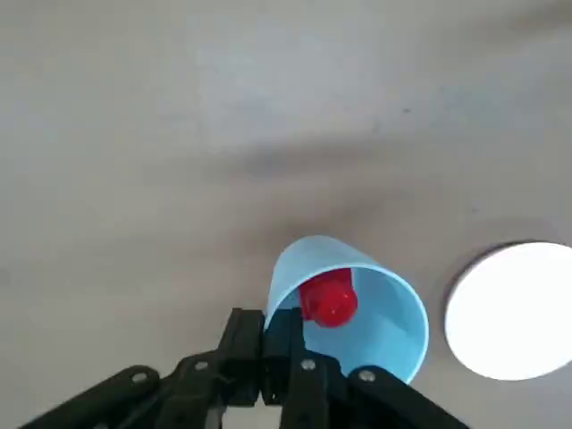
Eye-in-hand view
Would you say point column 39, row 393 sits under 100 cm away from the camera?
yes
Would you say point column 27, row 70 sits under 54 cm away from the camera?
yes
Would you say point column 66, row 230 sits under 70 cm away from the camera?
yes
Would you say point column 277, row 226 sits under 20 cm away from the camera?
no
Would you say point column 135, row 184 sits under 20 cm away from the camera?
no
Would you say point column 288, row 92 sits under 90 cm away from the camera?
yes
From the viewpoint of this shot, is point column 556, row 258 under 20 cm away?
no
